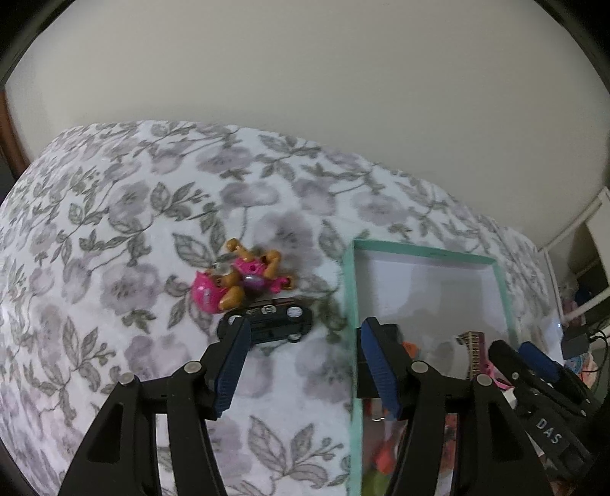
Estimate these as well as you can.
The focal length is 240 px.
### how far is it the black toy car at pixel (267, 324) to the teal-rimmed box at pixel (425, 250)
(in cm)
17.8

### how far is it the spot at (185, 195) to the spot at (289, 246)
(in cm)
13.7

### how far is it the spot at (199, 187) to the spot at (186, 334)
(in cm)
16.7

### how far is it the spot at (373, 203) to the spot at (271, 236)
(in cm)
13.8

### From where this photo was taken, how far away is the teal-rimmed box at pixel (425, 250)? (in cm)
22.6

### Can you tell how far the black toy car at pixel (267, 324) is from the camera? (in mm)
162

